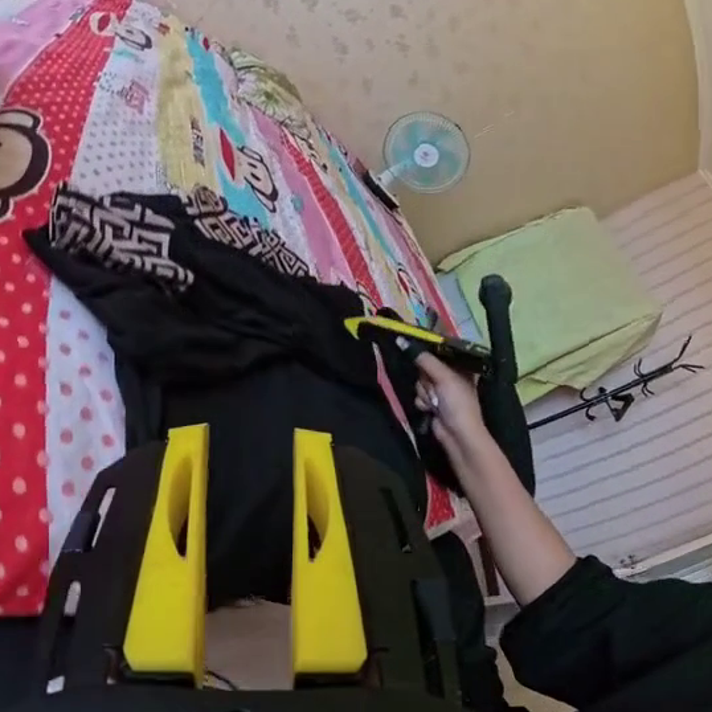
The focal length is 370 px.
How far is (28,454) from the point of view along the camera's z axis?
0.545 feet

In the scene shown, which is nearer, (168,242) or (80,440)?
(80,440)

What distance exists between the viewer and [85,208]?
299mm

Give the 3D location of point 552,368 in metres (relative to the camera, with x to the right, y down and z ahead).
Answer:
(1.398, 0.030, 2.539)

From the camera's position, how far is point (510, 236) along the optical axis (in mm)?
2848

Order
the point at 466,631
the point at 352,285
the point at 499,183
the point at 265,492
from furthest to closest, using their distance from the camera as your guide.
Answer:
the point at 499,183, the point at 352,285, the point at 466,631, the point at 265,492

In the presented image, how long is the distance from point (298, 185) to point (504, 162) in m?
1.968

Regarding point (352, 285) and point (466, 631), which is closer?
point (466, 631)

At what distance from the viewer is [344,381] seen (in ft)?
1.770

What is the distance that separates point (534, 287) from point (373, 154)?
1451 millimetres

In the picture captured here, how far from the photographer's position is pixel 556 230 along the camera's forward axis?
2743 mm

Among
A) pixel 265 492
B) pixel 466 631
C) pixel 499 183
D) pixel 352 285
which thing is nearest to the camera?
pixel 265 492

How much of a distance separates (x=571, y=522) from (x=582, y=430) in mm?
699

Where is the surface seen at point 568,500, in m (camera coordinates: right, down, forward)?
(1.729, 1.007, 2.607)

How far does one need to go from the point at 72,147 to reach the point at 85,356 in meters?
0.321

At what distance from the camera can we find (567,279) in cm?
260.6

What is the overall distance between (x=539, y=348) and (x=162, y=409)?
268.8 centimetres

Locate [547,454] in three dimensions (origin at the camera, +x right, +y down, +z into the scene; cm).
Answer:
(155.7, 69.1, 277.8)

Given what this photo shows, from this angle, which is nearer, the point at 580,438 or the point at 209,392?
the point at 209,392

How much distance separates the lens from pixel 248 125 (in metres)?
0.965

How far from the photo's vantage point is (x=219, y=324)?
0.370m

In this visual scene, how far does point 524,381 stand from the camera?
2612 mm

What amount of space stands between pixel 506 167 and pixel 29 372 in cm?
281.8
